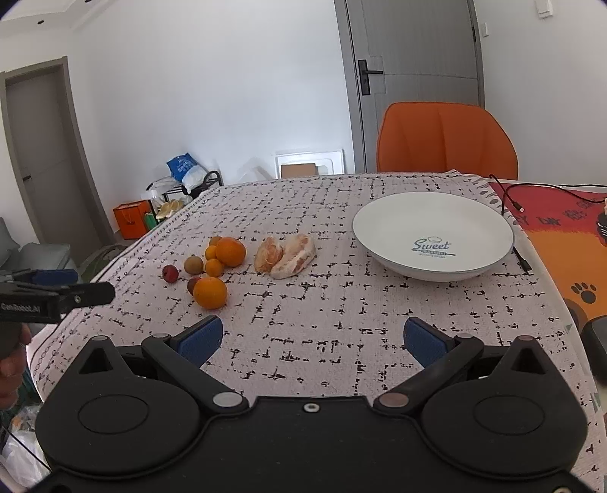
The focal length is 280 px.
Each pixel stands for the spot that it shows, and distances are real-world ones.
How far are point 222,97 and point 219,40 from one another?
43.8 centimetres

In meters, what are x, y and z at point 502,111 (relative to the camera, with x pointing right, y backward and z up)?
(1.044, -1.152, 0.760)

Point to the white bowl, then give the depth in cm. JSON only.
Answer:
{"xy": [433, 212], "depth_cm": 38.9}

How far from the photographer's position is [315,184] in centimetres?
61.1

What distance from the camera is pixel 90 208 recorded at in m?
2.12

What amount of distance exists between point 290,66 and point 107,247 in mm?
2348

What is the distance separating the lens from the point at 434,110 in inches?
30.83

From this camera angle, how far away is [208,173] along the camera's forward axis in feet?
6.34

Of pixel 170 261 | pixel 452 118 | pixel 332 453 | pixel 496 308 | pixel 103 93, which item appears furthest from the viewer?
pixel 103 93

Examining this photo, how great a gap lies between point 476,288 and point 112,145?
2868mm

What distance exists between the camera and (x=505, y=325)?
0.22 meters

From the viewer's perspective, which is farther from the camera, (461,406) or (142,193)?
(142,193)

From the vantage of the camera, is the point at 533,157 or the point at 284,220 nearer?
the point at 284,220

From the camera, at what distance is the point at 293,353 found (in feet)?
0.78

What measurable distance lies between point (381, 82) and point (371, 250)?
5.300ft

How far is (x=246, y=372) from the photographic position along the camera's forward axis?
0.23 meters

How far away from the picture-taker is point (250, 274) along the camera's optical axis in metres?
0.35

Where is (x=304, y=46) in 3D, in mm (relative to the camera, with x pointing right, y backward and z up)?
(-47, -1442, 1282)
